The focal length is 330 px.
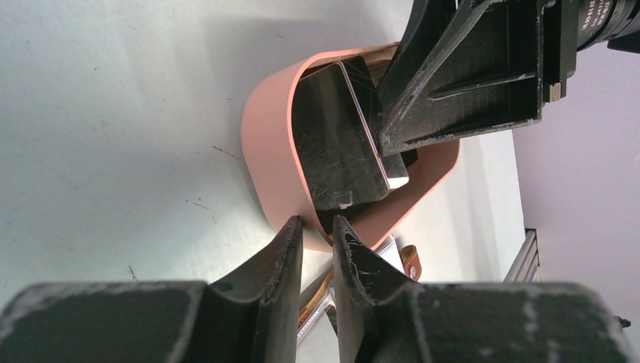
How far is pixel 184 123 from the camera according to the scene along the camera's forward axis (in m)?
0.146

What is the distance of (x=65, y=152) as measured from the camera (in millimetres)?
114

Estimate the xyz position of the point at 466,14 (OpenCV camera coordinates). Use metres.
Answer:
(0.066, -0.076, 0.149)

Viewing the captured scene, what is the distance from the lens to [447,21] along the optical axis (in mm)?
183

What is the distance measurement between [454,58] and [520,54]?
31mm

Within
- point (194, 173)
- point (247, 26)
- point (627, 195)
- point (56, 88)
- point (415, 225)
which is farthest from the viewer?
point (627, 195)

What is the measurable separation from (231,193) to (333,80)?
7.7 centimetres

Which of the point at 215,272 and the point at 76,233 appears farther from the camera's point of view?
the point at 215,272

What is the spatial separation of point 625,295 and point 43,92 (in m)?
0.849

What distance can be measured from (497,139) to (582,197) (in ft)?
0.809

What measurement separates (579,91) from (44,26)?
0.705 metres

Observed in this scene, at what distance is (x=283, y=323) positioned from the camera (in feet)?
0.221

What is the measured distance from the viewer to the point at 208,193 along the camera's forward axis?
0.501 feet

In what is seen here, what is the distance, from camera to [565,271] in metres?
0.652

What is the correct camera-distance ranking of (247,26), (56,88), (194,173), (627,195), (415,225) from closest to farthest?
1. (56,88)
2. (194,173)
3. (247,26)
4. (415,225)
5. (627,195)

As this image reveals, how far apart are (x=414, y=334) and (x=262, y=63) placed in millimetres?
174

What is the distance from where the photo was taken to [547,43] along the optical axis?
16.0 cm

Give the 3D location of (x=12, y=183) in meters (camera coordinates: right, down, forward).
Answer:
(-0.098, 0.001, 0.104)

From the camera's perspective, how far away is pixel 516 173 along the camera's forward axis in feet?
1.899

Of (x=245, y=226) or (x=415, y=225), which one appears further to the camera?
(x=415, y=225)

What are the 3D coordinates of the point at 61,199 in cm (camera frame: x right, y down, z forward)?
(-8.9, 0.6, 11.3)

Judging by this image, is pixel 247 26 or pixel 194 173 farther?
pixel 247 26

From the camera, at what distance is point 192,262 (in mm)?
145
